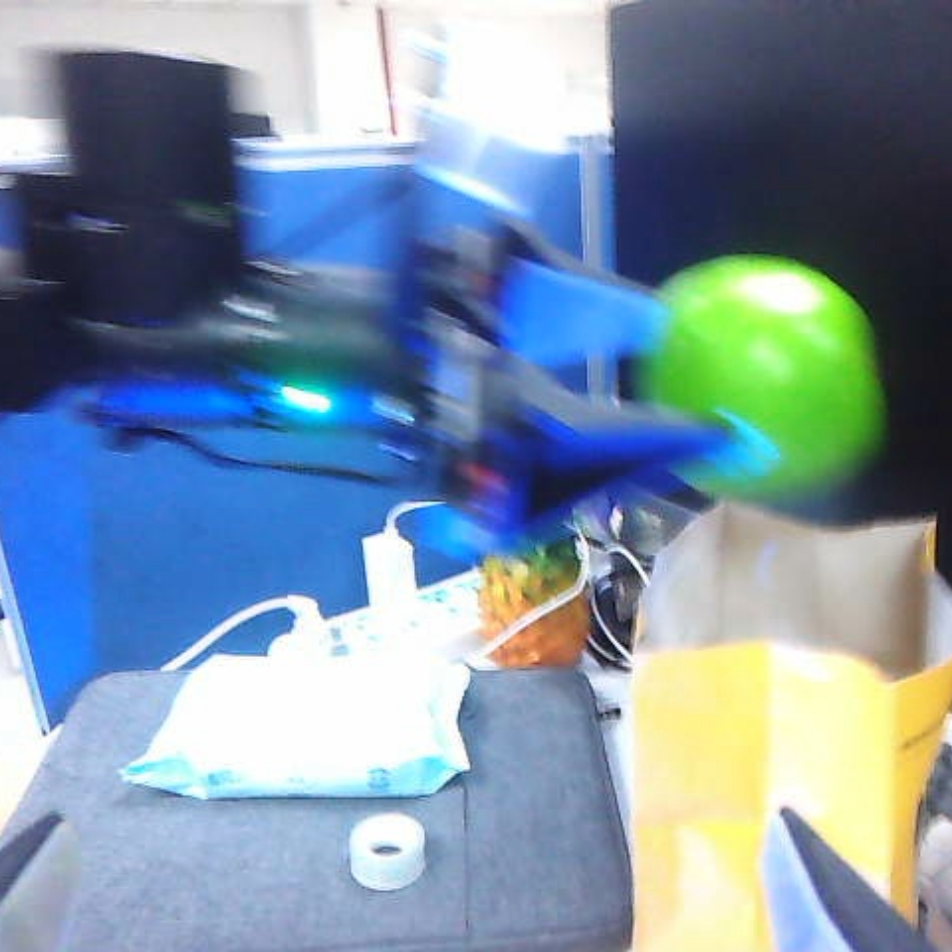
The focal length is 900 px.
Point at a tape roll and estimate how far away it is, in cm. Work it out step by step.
Pixel: (385, 847)
Edges: (387, 814), (387, 891)
Apparent size = 891 - 814 = 77 px
True size: about 4.6 cm
Distance from the camera = focal length * true size / apparent size = 900 * 4.6 / 77 = 53.8 cm
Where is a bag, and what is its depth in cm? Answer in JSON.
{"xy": [784, 734], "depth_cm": 29.6}
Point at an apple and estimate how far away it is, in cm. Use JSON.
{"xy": [762, 373], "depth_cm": 29.1}
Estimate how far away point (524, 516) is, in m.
0.269
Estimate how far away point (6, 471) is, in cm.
70.7
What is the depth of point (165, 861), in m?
0.582
